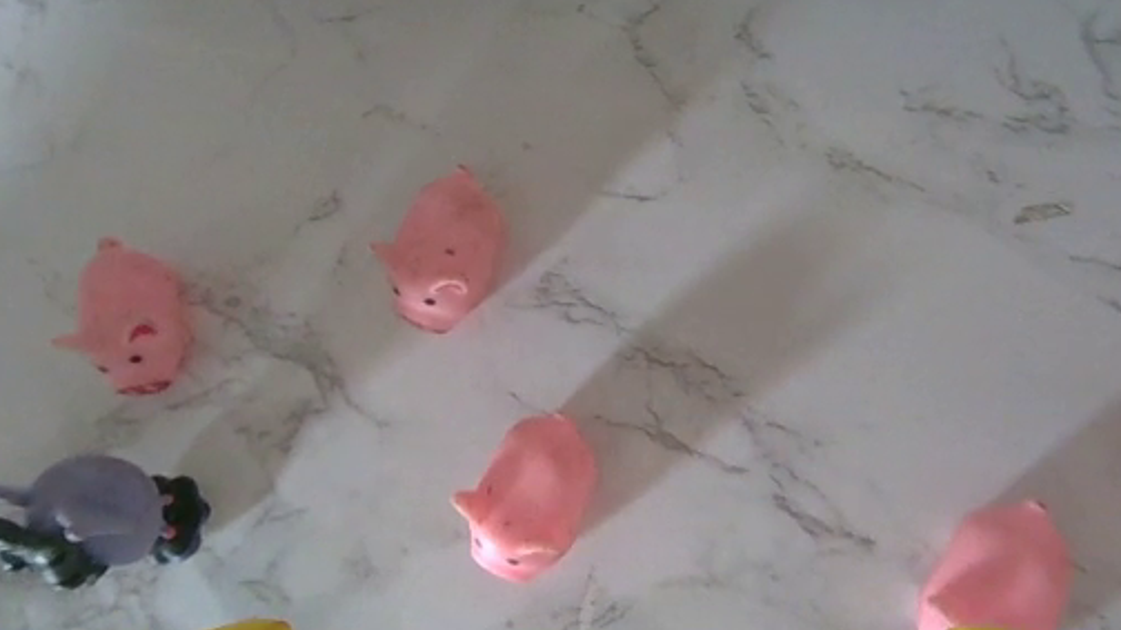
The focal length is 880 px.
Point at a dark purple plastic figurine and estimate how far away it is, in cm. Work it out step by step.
Pixel: (94, 513)
Opposite edges: (68, 460), (87, 581)
Size in pixels = √((87 − 68)² + (581 − 460)²) = 122 px
Physical size ≈ 3.4 cm
Depth = focal length × physical size ÷ size in pixels = 880 × 3.4 ÷ 122 = 24.5 cm
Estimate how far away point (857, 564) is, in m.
0.24
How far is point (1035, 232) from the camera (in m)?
0.25
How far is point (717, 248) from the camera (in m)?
0.27
